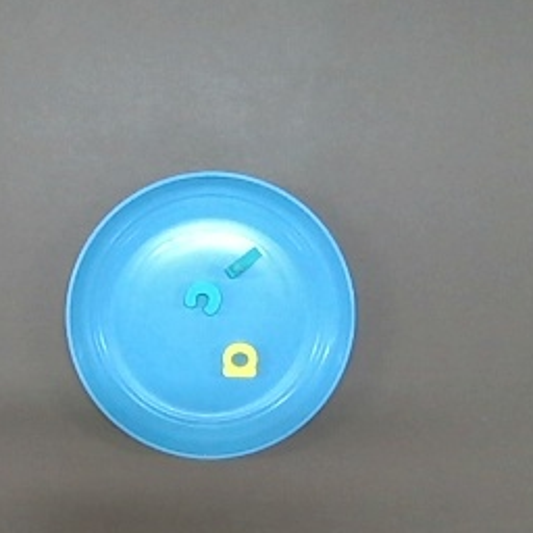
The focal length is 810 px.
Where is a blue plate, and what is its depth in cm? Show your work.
Position in the image: (213, 290)
Edge pixels: (67, 315), (354, 315)
Span in pixels = 354 − 67 = 287 px
Physical span ≈ 19.6 cm
Distance = focal length × physical span ÷ span in pixels = 810 × 19.6 ÷ 287 = 55.3 cm
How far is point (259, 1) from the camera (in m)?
0.543
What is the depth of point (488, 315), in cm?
56.8
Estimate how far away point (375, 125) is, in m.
0.552
